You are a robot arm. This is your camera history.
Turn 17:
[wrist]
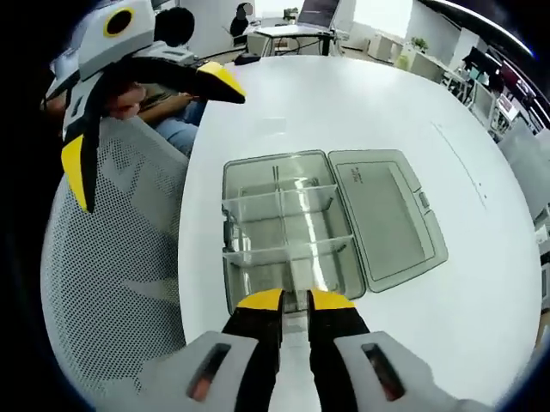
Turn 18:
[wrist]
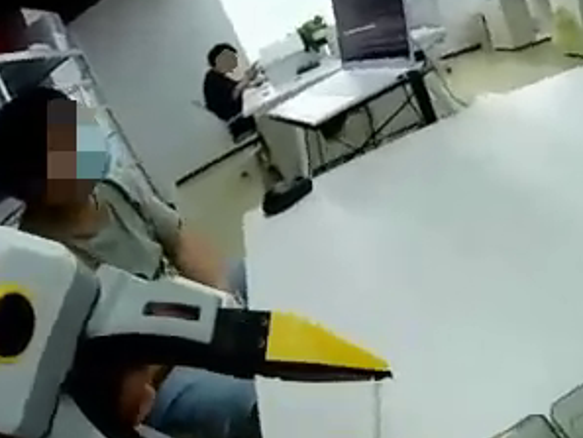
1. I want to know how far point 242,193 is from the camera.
3601 mm.
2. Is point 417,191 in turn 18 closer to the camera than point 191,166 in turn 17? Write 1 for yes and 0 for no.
0
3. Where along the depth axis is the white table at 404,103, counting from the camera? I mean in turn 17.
373 mm.
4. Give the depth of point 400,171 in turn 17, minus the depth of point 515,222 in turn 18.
-199 mm.
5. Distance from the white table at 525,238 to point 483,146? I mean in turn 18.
264 mm.
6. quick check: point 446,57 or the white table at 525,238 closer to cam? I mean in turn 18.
The white table at 525,238.
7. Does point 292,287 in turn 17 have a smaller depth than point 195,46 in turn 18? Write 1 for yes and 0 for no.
1
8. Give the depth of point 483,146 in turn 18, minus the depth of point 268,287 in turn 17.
423 mm.
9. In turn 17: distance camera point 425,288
168 mm.
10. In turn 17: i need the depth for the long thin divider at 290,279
182 mm.
